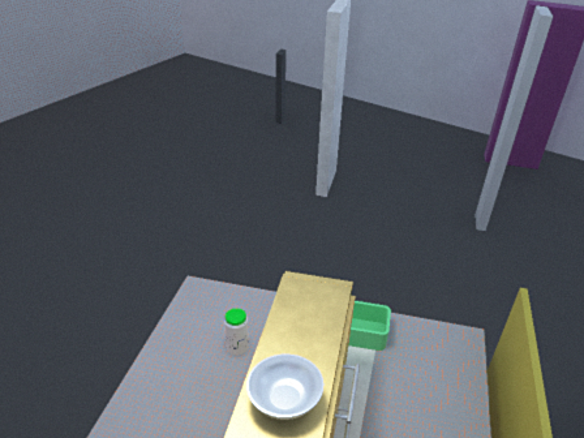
Work out which of the bowl near (284, 386) and the bin near (369, 321) is closer to the camera. Reply in plain English.
Answer: The nearer to the camera, of the bowl near (284, 386) and the bin near (369, 321), is the bowl.
Which is the far one, the jar near (236, 331) or point (326, 437)? Reply in plain English.
Answer: Of the jar near (236, 331) and point (326, 437), the one farther from the camera is the jar near (236, 331).
Depth estimate for point (278, 297), please. Reply in plain English.
Answer: The z-distance from the camera to point (278, 297) is 120 cm.
Point (439, 347) is how far from the camera? Reply in plain English.
Answer: In camera coordinates, point (439, 347) has a depth of 151 cm.
Quick check: how far is the jar near (236, 331) from the bin near (369, 321)? Reply in plain English.
Answer: A string stretched from the jar near (236, 331) to the bin near (369, 321) would measure 43 cm.
In three-dimensional space, how far apart are the bowl near (284, 386) and point (363, 342)? Reply in plain English.
Answer: Measured point to point, the bowl near (284, 386) and point (363, 342) are 55 cm apart.
Work out how far point (231, 318) is from the camera's viewpoint. Reply in plain English.
Answer: Looking through the camera, point (231, 318) is about 141 cm away.
